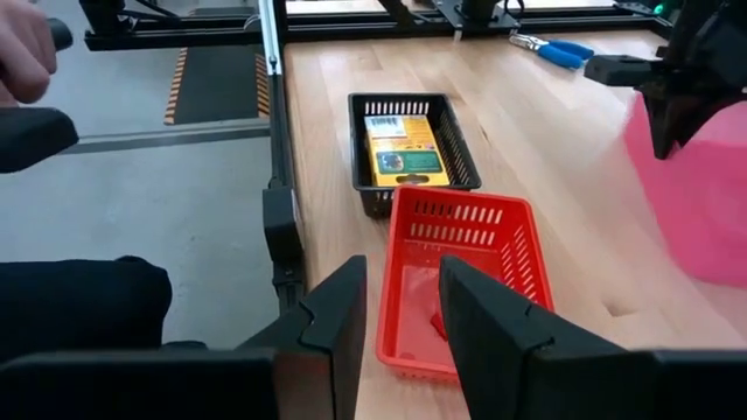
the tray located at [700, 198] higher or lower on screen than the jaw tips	higher
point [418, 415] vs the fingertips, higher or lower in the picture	lower
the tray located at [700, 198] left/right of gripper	right
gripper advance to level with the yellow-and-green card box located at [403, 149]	29 centimetres
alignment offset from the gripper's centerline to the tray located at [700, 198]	right: 28 centimetres / down: 5 centimetres
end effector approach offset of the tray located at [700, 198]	22 centimetres
